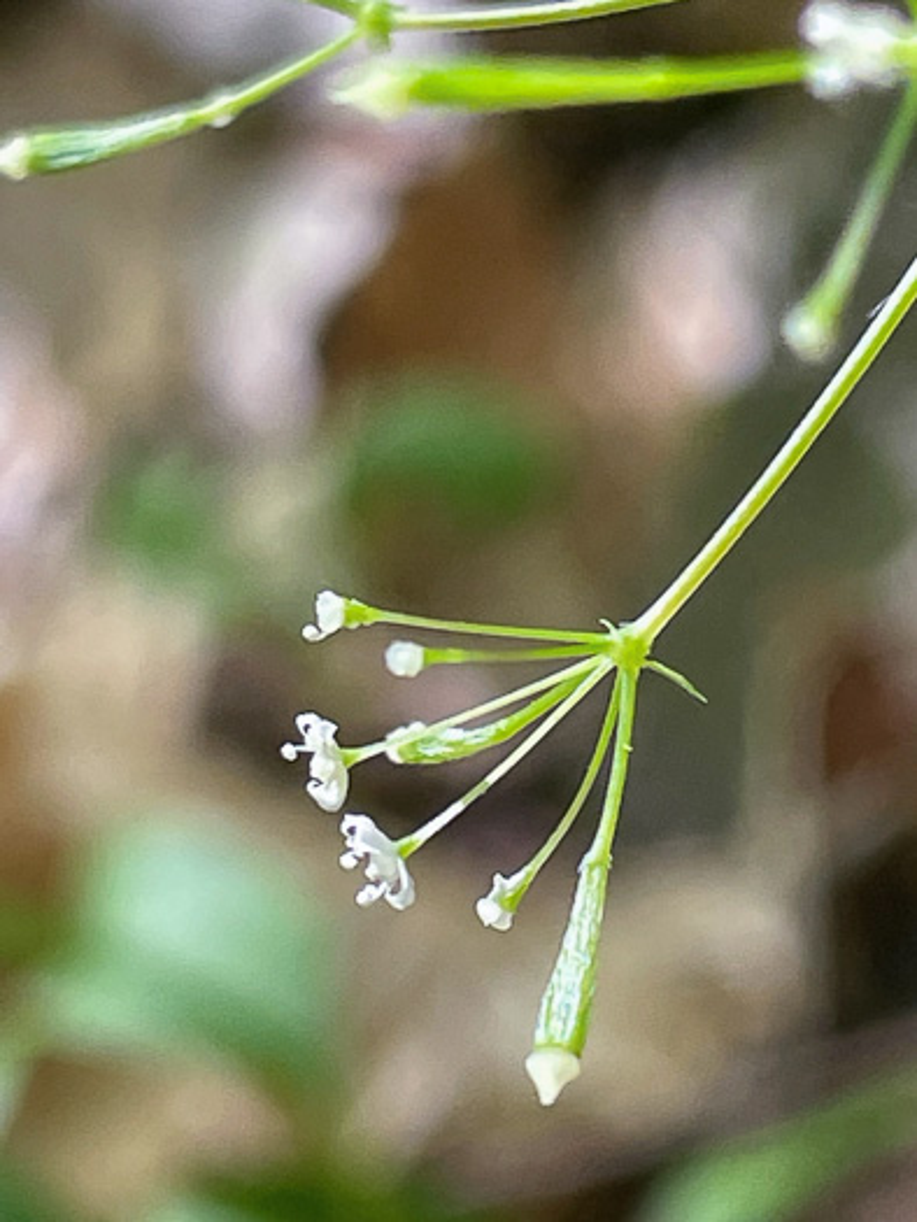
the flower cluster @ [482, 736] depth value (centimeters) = 8
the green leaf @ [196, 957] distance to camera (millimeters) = 163
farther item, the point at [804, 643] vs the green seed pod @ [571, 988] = point at [804, 643]
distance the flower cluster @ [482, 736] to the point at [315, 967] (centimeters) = 9
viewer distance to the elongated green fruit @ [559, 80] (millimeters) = 64
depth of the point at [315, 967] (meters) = 0.16
